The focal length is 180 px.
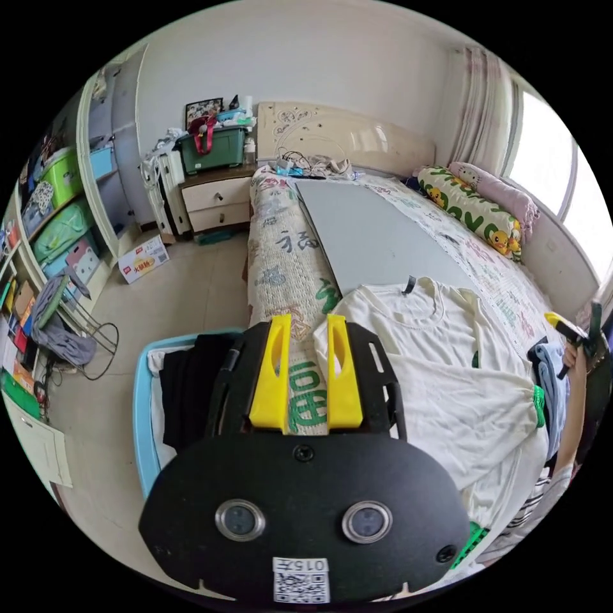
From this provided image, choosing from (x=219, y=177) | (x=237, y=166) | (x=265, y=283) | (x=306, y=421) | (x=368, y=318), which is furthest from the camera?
(x=237, y=166)

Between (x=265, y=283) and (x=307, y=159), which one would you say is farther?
(x=307, y=159)

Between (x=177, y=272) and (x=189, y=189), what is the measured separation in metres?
0.76

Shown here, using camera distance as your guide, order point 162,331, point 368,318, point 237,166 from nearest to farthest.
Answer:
point 368,318
point 162,331
point 237,166

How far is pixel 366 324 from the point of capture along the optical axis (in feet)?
1.22

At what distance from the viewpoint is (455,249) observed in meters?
0.70

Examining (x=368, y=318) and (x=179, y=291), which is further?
(x=179, y=291)

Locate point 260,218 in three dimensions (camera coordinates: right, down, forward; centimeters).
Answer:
(-22.1, -43.3, 73.5)

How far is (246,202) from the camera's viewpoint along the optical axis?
1398mm

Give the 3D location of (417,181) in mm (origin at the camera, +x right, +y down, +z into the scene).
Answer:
(1259, -1531, 1524)

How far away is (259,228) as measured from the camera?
67.6 centimetres

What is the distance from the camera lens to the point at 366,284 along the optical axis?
0.45m

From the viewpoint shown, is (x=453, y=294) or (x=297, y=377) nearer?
(x=297, y=377)

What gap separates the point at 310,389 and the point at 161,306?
1421 millimetres

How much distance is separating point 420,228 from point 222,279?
1391 mm

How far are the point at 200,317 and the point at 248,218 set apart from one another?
1.06 metres

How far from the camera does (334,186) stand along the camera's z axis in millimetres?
1098

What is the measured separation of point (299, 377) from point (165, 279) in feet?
5.42

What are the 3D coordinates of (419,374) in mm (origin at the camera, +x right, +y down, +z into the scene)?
(216, 121, 302)

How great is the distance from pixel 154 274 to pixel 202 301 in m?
0.75

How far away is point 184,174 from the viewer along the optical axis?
1.23 metres

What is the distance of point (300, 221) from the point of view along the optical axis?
696mm

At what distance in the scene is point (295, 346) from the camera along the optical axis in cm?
35.5
